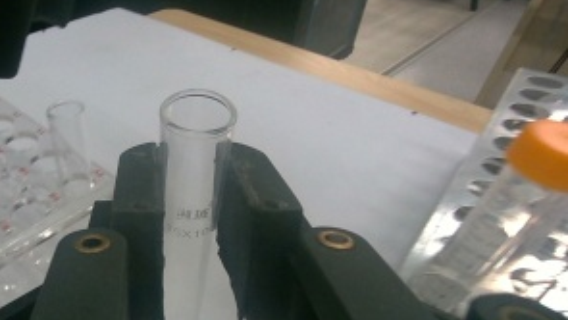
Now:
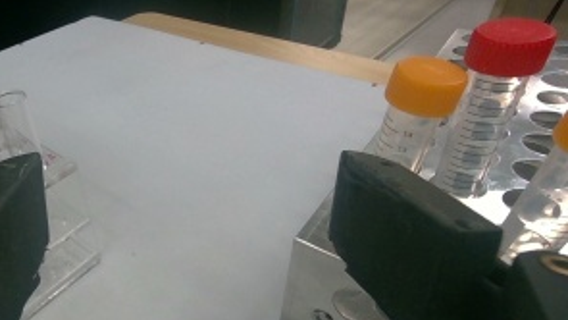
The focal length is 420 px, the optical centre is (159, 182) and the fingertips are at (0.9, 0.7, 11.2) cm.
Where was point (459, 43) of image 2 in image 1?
[525, 85]
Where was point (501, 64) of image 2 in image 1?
out of view
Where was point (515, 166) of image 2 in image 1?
out of view
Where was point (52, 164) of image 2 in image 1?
[99, 183]
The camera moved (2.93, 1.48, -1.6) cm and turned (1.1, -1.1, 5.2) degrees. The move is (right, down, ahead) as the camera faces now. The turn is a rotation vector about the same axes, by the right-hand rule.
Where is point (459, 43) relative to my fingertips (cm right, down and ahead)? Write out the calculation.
Match in image 1: (525, 85)
Lens distortion: small
Corrected for the turn = (525, 85) rotated by (-1.1, 1.1, -5.2) degrees = (527, 58)
Shift in x = 527 - 459 = 68 px
Pixels from centre = 527 - 159 = 368 px
Depth = (focal length × move right - pixels from centre × move ahead) / shift = (420 × 2.93 - 368 × (-1.6)) / 68 = (1230.6 - (-588.8)) / 68 = 1819.4 / 68 = 26.8 cm
Right of the camera ≈ 19.3 cm
Down from the camera ≈ -9.0 cm
Offset = (right, down, depth) - fingertips = (19.3, -9.0, 26.8) - (0.9, 0.7, 11.2) = (18.4, -9.7, 15.6) cm
Between the fingers? no
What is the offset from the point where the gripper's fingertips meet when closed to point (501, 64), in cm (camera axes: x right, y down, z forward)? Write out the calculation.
Match in image 1: out of view, so can't triangulate
Estimated depth ≈ 12.7 cm
Right of the camera ≈ 10.5 cm
Down from the camera ≈ -3.6 cm
Offset = (right, down, depth) - fingertips = (10.5, -3.6, 12.7) - (0.9, 0.7, 11.2) = (9.6, -4.3, 1.5) cm
Between the fingers? no
